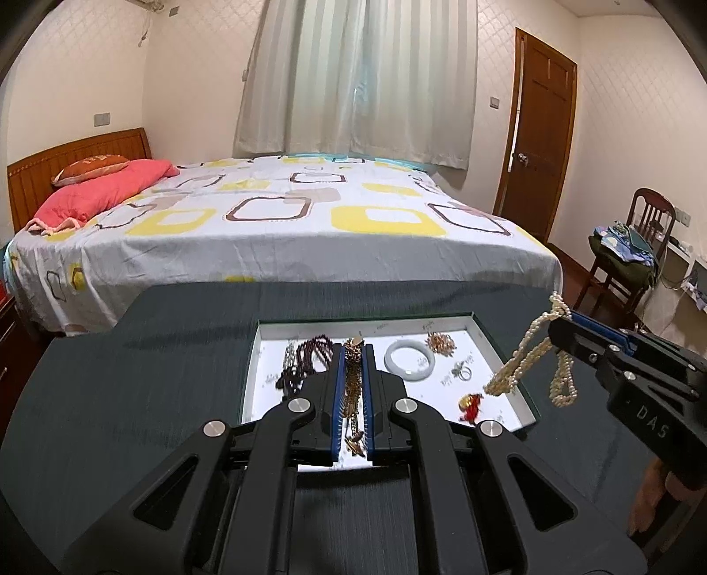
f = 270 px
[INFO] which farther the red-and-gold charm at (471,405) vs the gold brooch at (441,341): the gold brooch
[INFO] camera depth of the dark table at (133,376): 26.8 cm
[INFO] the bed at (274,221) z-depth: 58.8 cm
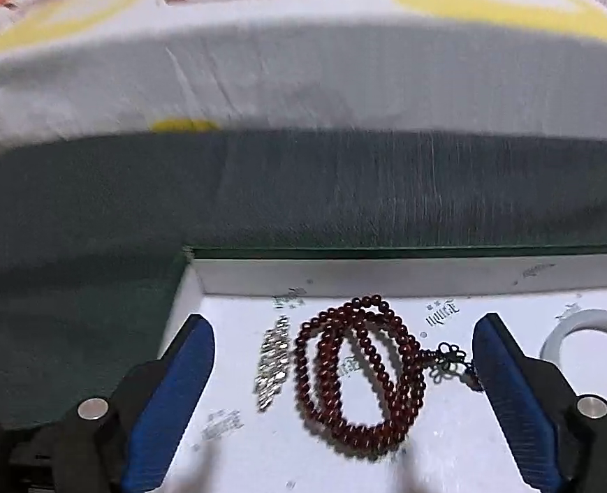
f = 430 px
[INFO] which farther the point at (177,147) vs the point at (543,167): the point at (177,147)
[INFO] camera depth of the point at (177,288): 19.3 cm
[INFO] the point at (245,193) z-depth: 29.7 cm
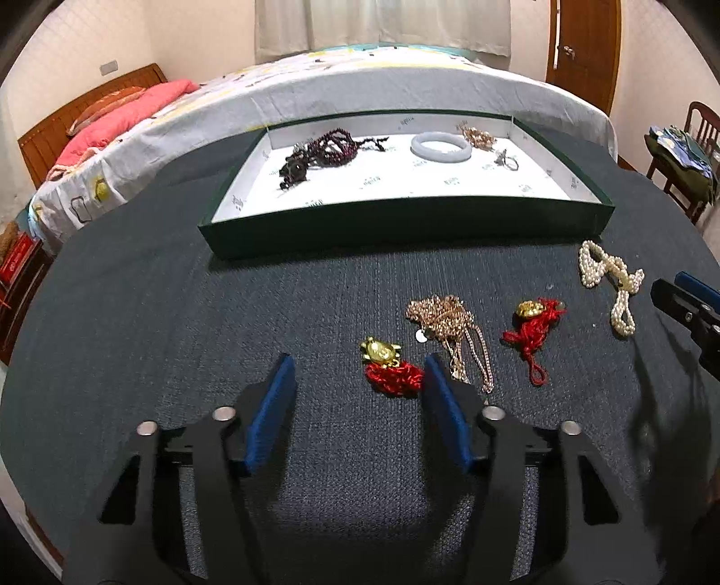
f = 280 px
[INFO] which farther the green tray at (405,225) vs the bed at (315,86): the bed
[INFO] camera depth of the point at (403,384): 11.7 cm
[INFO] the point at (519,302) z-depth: 14.6 cm
